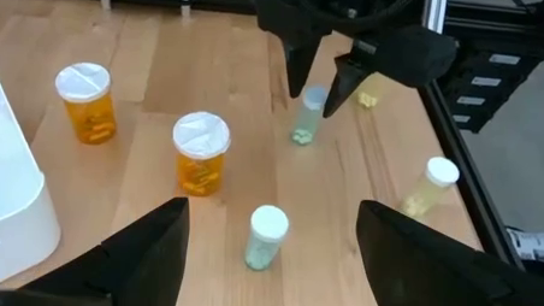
the pale yellow bottle at (430, 183) distance from viewpoint = 33.0cm
the pale yellow bottle at (430, 183) left/right from fingers = right 15.1cm
